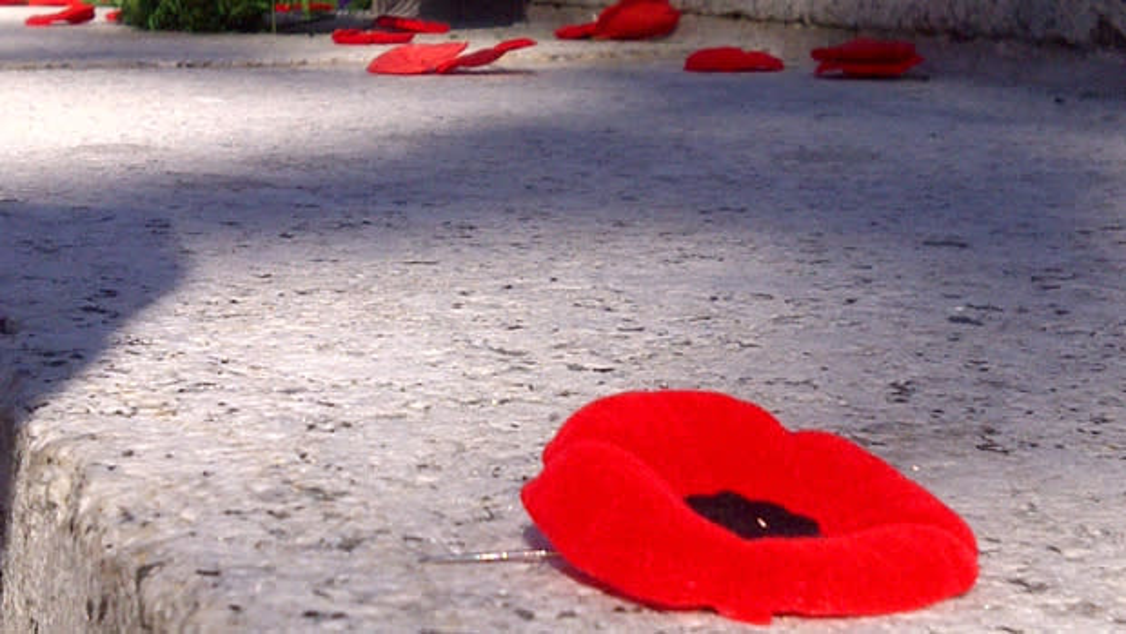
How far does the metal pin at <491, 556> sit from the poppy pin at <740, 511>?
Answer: Around 2.6 cm
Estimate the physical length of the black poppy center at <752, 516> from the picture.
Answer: Around 1.3 cm
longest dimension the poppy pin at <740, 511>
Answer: Around 4.1 cm
